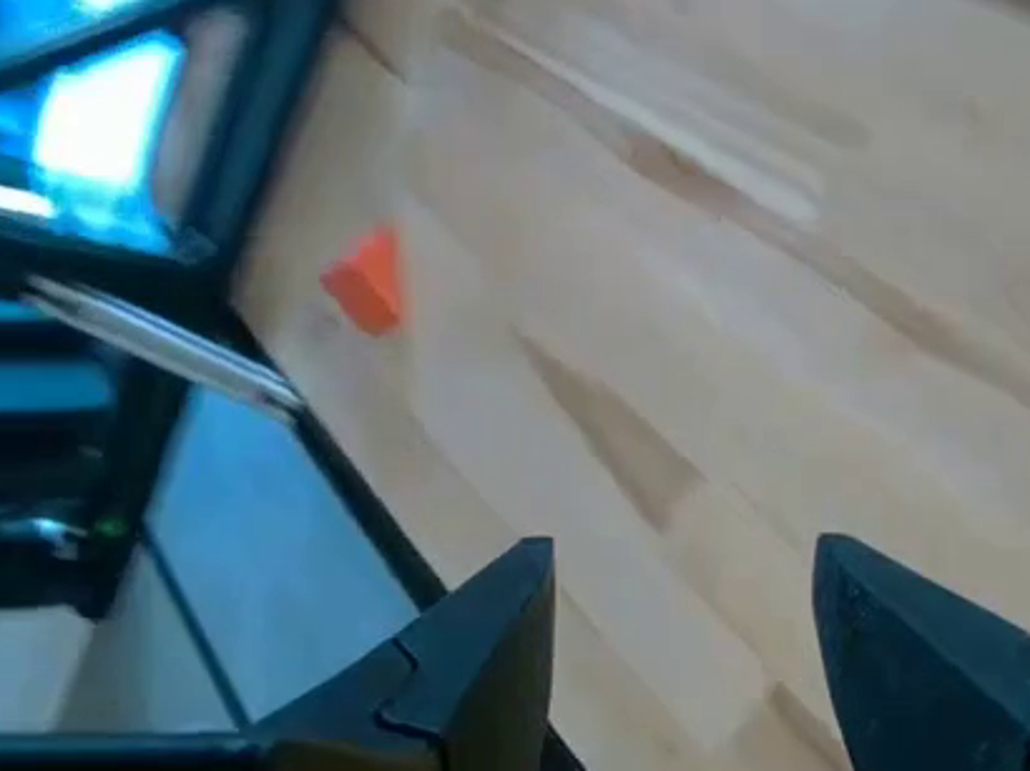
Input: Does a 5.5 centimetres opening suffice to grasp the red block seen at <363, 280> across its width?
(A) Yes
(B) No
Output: A
